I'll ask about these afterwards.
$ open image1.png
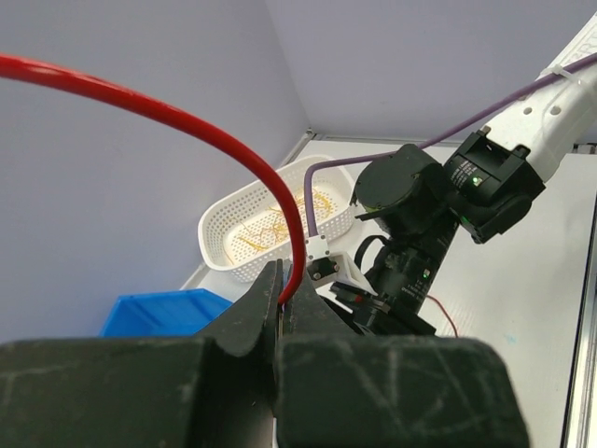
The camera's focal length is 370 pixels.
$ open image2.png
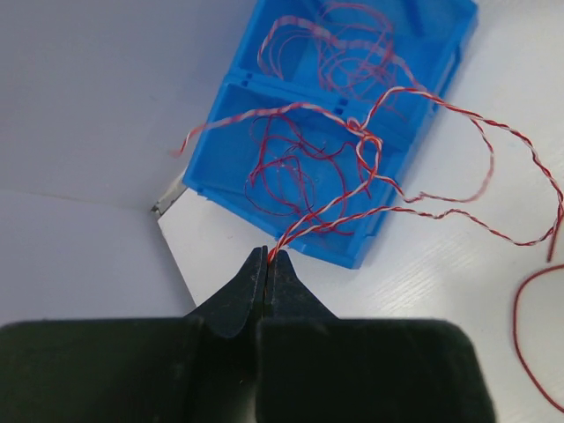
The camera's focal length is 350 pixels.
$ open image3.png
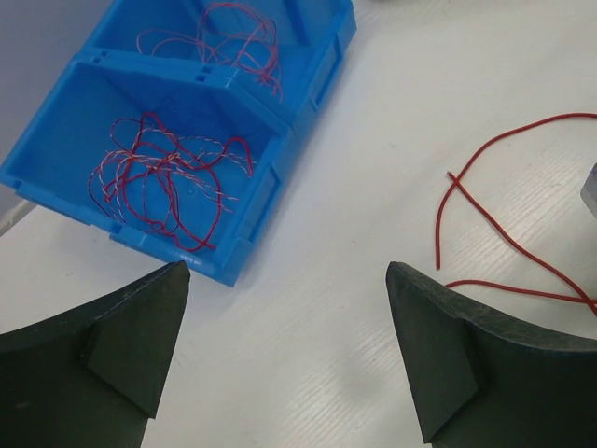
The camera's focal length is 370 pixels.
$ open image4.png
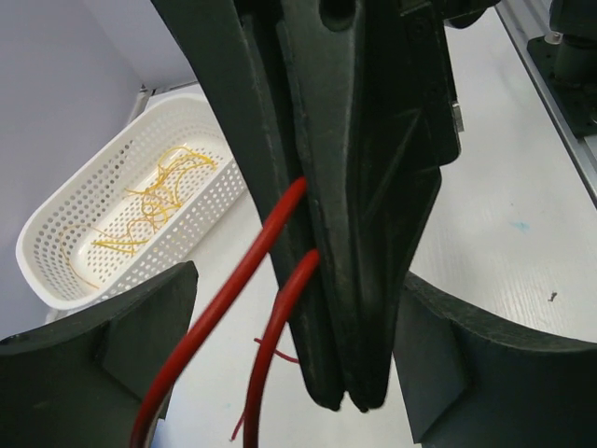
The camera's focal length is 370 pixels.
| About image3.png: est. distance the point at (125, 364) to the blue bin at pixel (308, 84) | 0.308 m |
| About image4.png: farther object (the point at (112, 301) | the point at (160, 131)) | The point at (160, 131) |
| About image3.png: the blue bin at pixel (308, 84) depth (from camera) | 0.345 m |
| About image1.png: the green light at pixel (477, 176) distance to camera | 0.336 m |
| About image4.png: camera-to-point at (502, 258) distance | 0.397 m |
